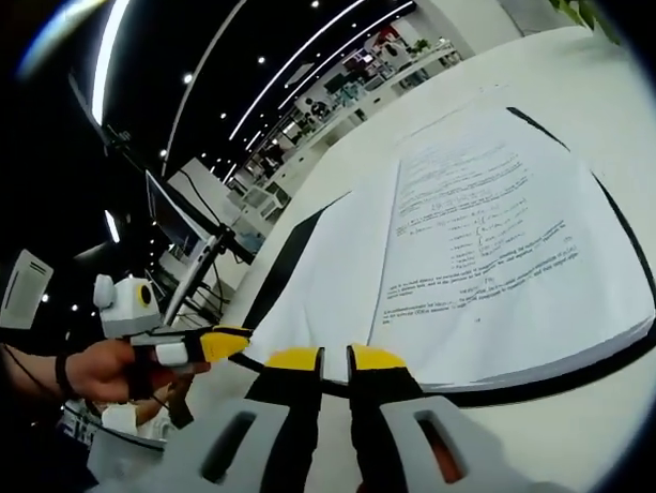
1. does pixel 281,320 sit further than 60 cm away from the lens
no
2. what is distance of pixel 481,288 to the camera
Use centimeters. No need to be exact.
approximately 11 cm
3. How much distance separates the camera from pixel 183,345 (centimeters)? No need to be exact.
approximately 16 cm
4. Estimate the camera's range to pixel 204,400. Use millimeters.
approximately 285 mm
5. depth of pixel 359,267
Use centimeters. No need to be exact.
approximately 22 cm
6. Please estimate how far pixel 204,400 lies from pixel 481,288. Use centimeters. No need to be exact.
approximately 43 cm
